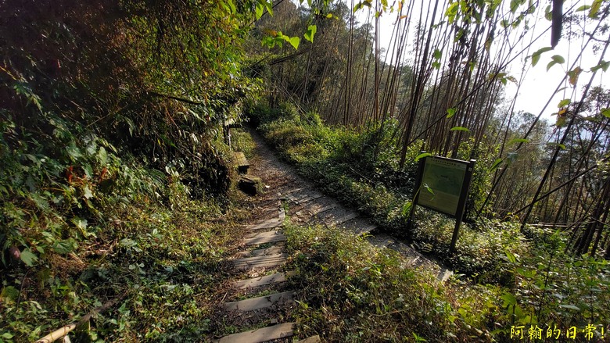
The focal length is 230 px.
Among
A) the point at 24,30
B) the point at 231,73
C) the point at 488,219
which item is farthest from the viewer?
the point at 488,219

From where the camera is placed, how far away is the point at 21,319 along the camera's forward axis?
1.14m

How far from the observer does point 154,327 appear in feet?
4.83

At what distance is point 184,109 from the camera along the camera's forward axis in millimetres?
2768

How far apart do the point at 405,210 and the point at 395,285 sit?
1200 mm

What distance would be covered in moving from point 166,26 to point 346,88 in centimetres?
727

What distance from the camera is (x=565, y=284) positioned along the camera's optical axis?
170 centimetres

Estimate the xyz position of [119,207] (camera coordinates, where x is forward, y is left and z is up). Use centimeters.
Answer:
(201, 160, -31)

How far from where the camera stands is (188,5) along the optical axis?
2.04 m

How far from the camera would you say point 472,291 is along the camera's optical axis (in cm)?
202

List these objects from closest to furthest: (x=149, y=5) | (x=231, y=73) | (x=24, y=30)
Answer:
(x=24, y=30) → (x=149, y=5) → (x=231, y=73)

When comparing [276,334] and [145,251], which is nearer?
[276,334]

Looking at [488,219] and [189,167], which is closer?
[189,167]

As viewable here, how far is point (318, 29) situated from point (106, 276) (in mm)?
11260

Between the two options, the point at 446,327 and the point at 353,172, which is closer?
the point at 446,327

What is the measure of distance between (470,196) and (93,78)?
205 inches

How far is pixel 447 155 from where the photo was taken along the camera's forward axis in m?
4.80

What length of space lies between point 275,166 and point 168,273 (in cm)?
445

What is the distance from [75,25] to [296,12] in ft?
40.3

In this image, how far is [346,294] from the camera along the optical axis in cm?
187

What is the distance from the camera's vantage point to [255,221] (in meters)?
3.35

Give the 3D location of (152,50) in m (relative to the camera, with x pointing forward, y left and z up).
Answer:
(2.16, 1.42, 1.13)

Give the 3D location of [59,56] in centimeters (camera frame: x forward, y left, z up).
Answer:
(165, 174, 81)
